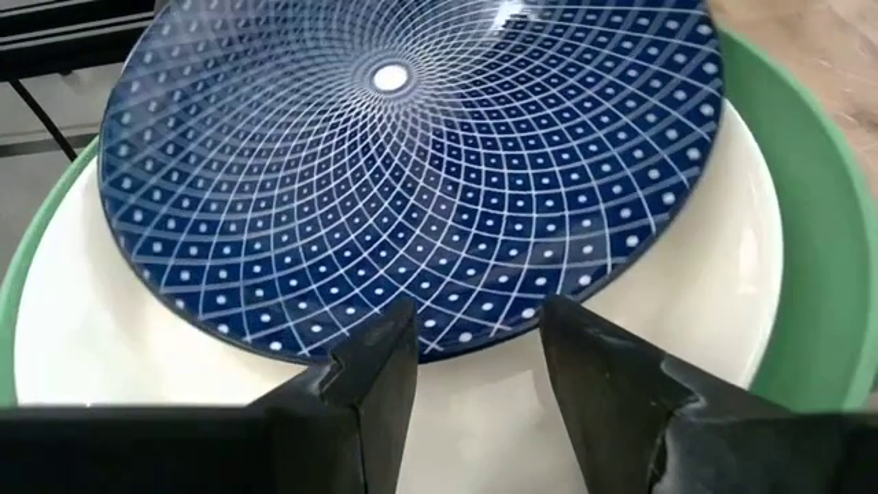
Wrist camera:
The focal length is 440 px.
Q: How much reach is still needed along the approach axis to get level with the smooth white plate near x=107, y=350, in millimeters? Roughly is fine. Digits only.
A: 20
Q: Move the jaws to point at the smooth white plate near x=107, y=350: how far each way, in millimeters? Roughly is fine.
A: 113 to the left; 22 down
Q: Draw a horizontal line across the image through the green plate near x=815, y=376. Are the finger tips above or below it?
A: above
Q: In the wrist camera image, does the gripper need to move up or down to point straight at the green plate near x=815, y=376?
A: down
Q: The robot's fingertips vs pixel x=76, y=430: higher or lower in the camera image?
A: higher
